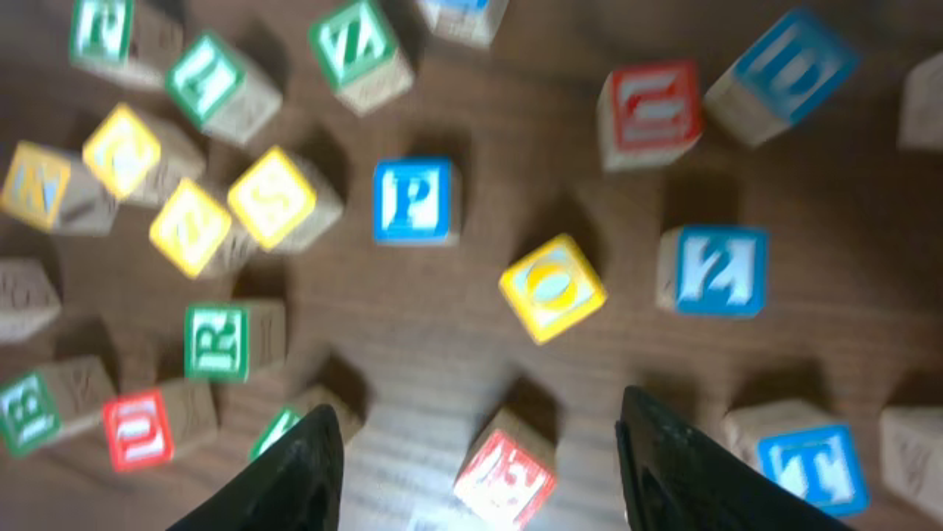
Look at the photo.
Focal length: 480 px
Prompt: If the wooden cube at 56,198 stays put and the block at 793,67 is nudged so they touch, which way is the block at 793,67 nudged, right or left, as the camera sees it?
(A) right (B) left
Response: B

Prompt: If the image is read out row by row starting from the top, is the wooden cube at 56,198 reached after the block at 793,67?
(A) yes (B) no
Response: A

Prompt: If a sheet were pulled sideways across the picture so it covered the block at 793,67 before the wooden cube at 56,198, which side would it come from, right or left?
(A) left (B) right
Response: B

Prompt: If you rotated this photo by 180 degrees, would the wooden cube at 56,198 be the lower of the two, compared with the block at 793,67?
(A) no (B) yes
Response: A

